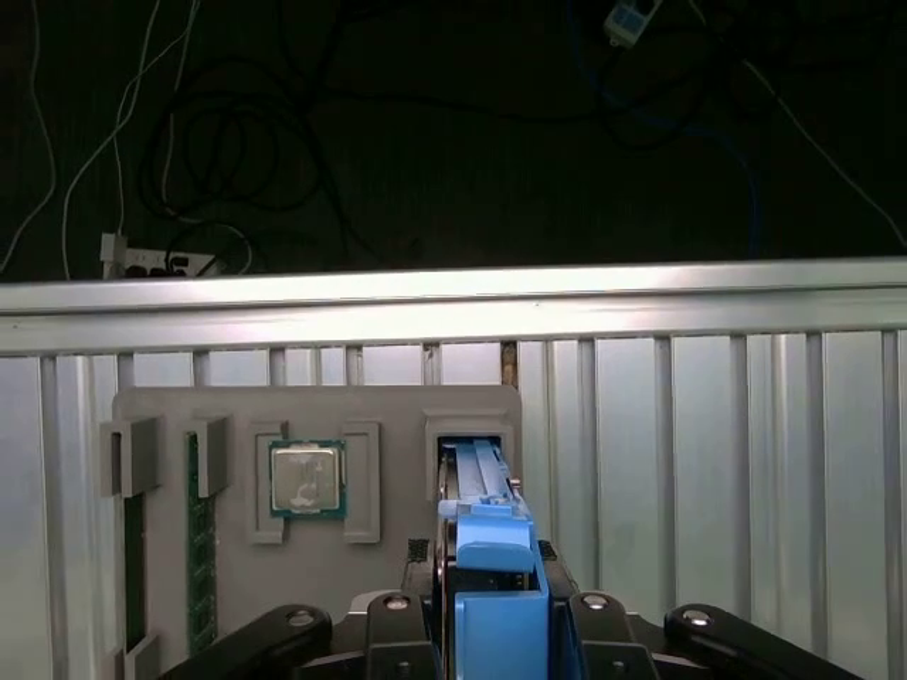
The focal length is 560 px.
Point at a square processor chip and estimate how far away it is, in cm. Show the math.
Location: (308, 478)
Edges: (306, 441), (306, 517)
Size in the image = 517 − 441 = 76 px
Actual size ≈ 3.7 cm
Distance from the camera = focal length × actual size ÷ size in the image = 560 × 3.7 ÷ 76 = 27.3 cm
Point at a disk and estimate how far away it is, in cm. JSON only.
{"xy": [492, 544], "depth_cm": 13.1}
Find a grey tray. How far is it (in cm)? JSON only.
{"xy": [390, 411], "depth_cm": 28.1}
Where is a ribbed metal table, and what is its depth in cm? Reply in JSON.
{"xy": [709, 454], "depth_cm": 29.0}
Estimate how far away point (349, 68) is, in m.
1.103
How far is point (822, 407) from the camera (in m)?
0.290
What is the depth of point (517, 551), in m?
0.129
